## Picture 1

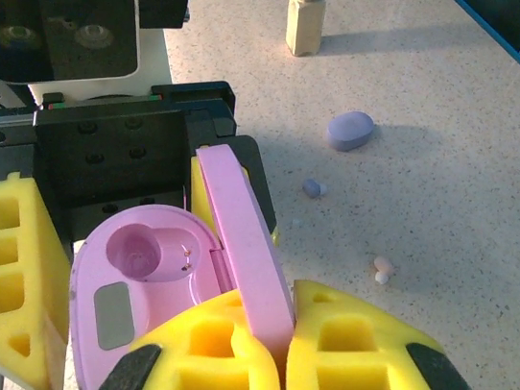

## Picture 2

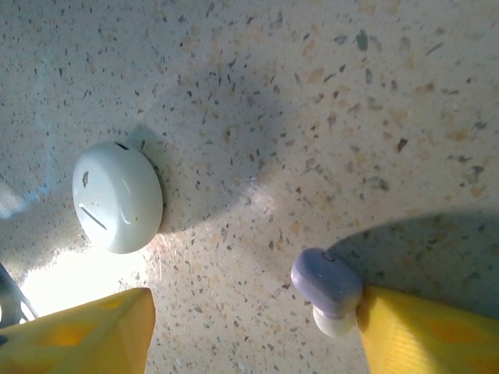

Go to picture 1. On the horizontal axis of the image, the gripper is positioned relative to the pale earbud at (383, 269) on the left.
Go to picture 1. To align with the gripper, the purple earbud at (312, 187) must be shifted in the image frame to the left.
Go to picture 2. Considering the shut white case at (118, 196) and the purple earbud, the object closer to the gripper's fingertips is the purple earbud.
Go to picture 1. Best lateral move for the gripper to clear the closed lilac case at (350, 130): left.
